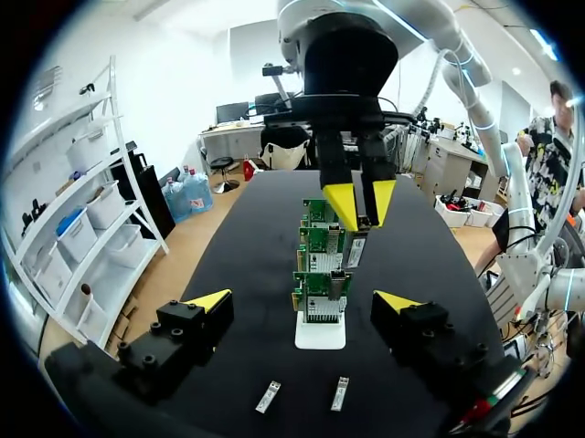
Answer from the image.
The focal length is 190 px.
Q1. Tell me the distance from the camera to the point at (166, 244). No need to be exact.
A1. 1514 millimeters

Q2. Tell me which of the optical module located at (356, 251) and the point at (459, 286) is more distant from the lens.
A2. the point at (459, 286)

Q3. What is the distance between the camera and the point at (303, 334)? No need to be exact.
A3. 273 millimeters

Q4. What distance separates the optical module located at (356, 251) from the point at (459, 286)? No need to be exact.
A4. 364 millimeters

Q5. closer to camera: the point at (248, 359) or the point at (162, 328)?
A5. the point at (162, 328)

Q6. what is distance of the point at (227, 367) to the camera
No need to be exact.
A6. 223 millimeters

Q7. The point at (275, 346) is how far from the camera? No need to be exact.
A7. 260 millimeters

